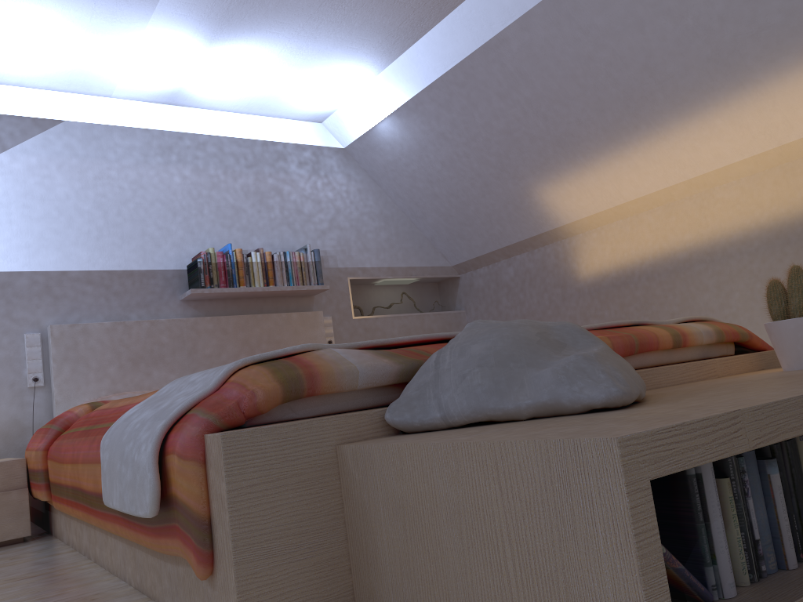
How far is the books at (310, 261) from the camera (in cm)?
462.3
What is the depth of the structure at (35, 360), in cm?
372.9
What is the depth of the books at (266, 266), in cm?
444.8
